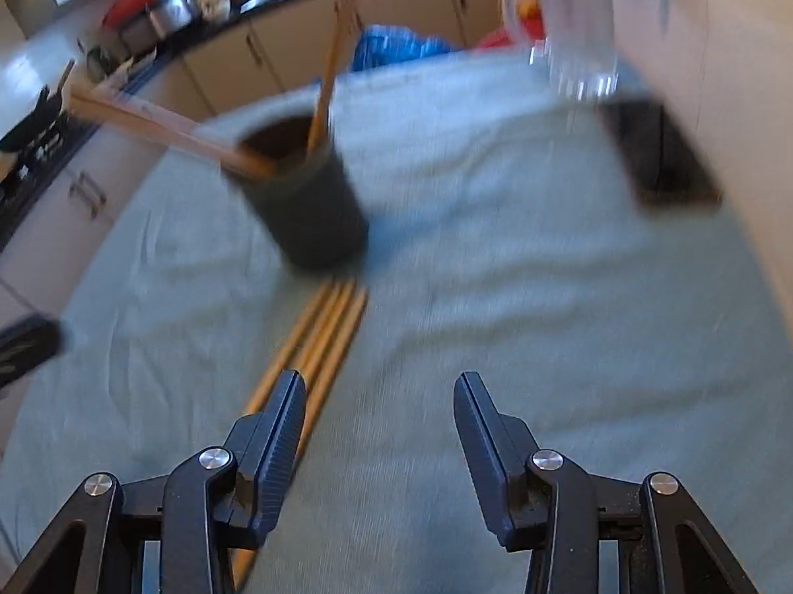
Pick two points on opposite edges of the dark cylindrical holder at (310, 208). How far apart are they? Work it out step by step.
Real span: about 6.6 cm
Edges: (263, 223), (343, 166)
Span in pixels = sqrt((343 - 263)^2 + (223 - 166)^2) = 98 px
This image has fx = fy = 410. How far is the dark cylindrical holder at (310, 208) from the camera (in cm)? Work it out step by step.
Depth = focal length * real span / span in pixels = 410 * 6.6 / 98 = 27.6 cm
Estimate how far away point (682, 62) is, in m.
0.402
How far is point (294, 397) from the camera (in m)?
0.107
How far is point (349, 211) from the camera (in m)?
0.287
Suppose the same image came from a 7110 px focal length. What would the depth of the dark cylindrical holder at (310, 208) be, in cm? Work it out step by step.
Depth = focal length * real span / span in pixels = 7110 * 6.6 / 98 = 478.8 cm
